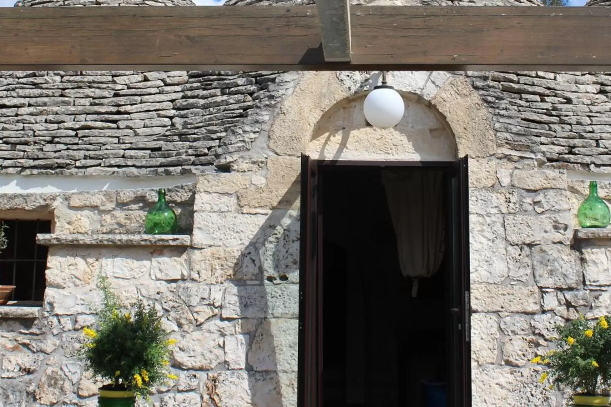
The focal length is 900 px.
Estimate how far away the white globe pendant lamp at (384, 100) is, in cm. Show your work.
Edge pixels: (383, 71), (383, 128)
Physical size ≈ 36.8 cm
Size in the image = 128 − 71 = 57 px
Distance = focal length × physical size / size in the image = 900 × 36.8 / 57 = 581.1 cm
